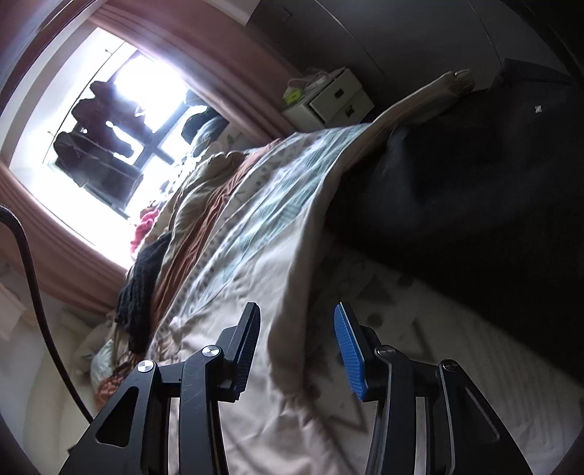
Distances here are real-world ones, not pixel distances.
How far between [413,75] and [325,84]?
1.657 feet

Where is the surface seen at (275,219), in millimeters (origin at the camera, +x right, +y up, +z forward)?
(-37, 65, 447)

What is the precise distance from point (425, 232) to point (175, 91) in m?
2.64

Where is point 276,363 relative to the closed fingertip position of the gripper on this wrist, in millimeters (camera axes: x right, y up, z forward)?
(-17, -63, 56)

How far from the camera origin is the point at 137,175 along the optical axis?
4.885 feet

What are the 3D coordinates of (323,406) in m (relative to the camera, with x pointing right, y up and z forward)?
(0.027, -0.142, 0.171)

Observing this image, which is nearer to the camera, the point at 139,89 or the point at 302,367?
the point at 302,367

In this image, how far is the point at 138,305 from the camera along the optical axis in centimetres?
75.4

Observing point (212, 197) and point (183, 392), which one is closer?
point (183, 392)

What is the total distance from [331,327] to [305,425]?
4.02 inches

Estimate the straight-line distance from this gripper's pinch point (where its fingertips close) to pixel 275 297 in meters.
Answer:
0.20

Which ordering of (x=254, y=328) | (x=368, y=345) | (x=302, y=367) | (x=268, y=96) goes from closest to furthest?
1. (x=368, y=345)
2. (x=254, y=328)
3. (x=302, y=367)
4. (x=268, y=96)

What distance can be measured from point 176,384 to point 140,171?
2.10m

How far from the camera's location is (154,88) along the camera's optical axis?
60.43 inches

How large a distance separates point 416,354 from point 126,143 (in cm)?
210.5

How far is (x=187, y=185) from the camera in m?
1.04

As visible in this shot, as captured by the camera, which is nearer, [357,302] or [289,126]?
[357,302]

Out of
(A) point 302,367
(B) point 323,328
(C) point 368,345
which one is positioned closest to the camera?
(C) point 368,345

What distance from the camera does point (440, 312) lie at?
0.15 metres

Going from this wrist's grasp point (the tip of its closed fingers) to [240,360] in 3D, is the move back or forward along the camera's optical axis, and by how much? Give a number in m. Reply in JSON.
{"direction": "back", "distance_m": 0.050}

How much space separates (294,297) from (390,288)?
9.2cm

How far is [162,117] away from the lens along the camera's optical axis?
5.667 ft

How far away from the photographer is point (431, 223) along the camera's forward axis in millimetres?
98

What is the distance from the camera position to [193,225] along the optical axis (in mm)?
843

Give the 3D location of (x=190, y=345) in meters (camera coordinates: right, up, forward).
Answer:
(-0.233, -0.209, 0.439)

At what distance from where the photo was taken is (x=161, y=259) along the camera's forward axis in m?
0.89

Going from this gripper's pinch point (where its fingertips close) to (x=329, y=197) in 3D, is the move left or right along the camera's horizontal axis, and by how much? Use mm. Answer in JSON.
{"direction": "right", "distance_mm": 24}
